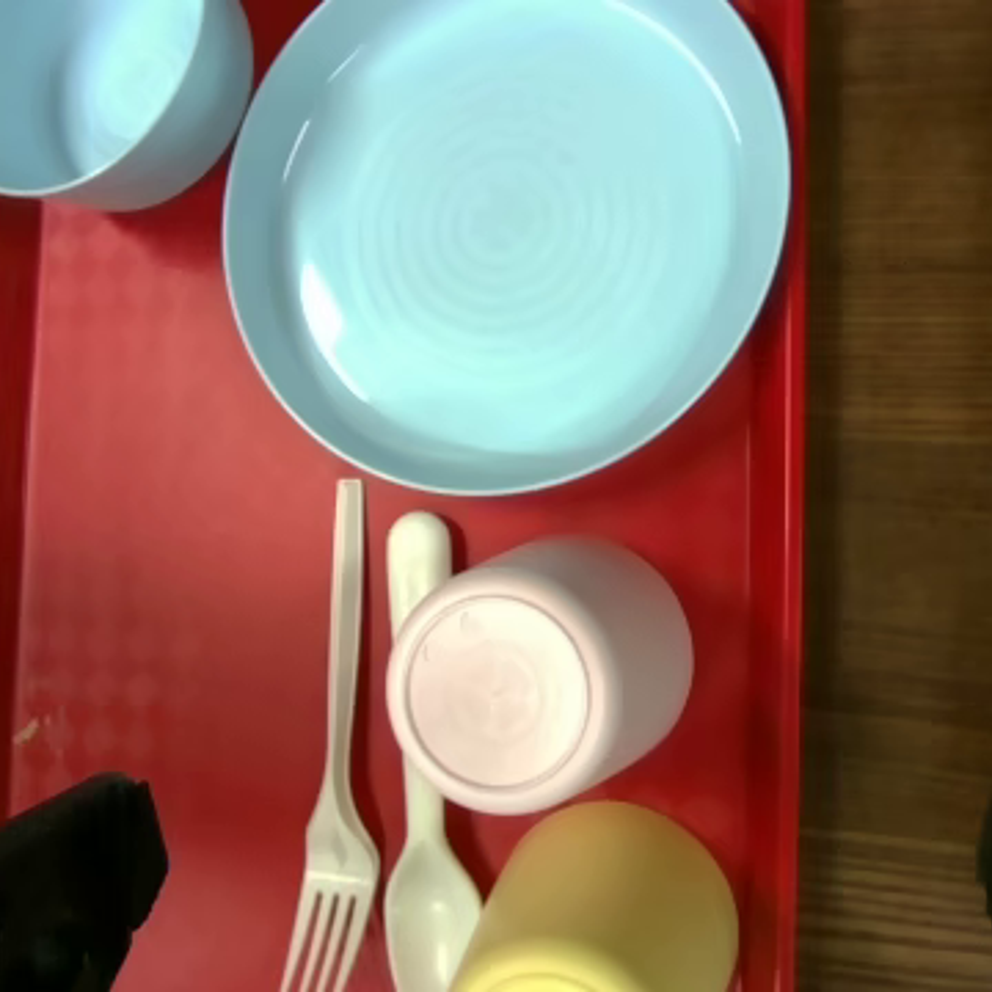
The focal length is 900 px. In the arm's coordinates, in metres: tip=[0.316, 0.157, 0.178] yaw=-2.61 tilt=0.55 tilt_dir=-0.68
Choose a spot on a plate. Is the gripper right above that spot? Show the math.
Plate: at (513, 174)
Spot straight below the gripper: (696, 655)
Error right in the image: about -0.060 m
Error up in the image: about 0.157 m
Image right, in the arm's axes = (cos(yaw), sin(yaw)) = (cos(-2.61), sin(-2.61)) = (-0.862, -0.507)
Image up, in the arm's axes = (-sin(yaw), cos(yaw)) = (0.507, -0.862)
Move = error right * image right + error up * image up = -0.060 * (-0.862, -0.507) + 0.157 * (0.507, -0.862) = (0.131, -0.105) m
Goal = tip + move = (0.316, 0.157) + (0.131, -0.105) = (0.447, 0.052) m
Length of the move = sqrt(0.131^2 + (-0.105)^2) = 0.168 m
Lined up (within 0.02 m)? 0.168 >= 0.02, so no
